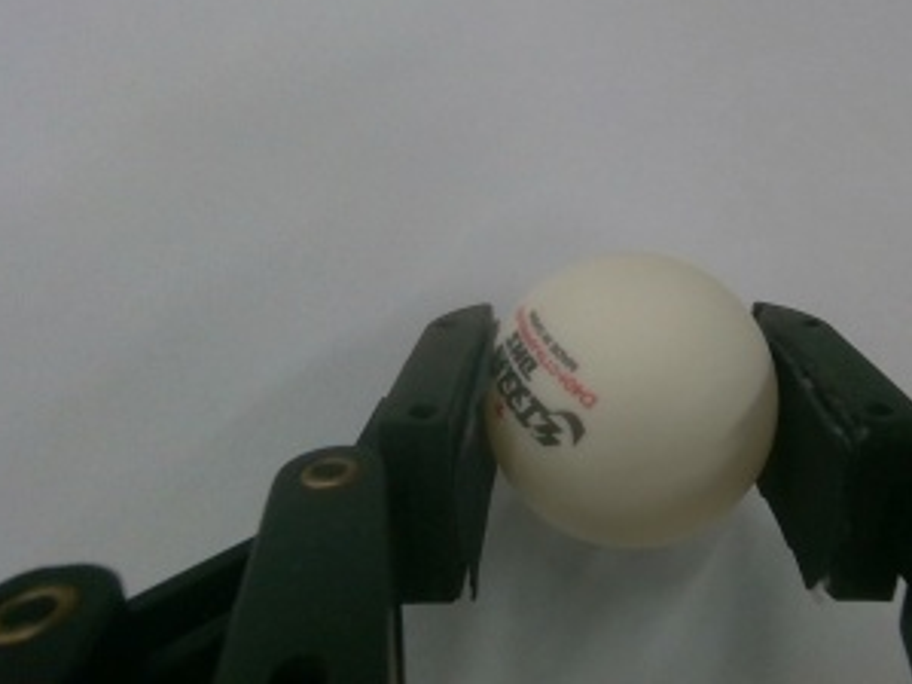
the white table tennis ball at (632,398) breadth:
0.03 metres
